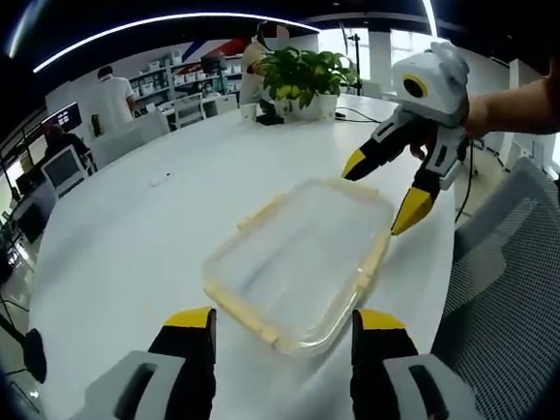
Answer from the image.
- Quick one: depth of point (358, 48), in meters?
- ~1.573 meters
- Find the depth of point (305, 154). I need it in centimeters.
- ~46.4 centimeters
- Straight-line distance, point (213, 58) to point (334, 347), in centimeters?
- ~465.7 centimeters
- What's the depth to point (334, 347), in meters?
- ~0.144 meters
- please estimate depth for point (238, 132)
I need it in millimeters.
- ~683 millimeters
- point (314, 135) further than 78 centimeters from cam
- no
